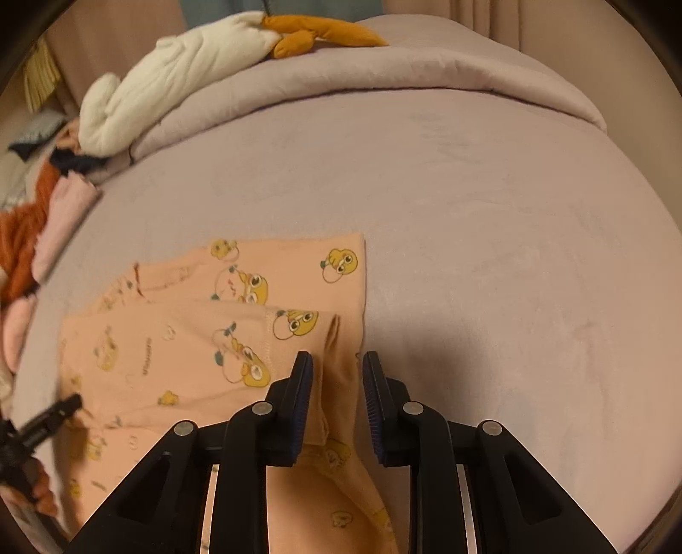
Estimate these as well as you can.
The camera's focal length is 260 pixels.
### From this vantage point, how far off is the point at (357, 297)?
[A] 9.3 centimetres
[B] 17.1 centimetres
B

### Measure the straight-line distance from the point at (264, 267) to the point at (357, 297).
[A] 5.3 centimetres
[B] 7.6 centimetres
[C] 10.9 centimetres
B

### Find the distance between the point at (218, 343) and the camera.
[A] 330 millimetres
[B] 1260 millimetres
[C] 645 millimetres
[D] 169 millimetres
D

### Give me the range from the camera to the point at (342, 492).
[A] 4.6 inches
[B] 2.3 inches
A

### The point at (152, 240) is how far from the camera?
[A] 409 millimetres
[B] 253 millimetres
B

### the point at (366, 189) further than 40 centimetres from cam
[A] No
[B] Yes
A

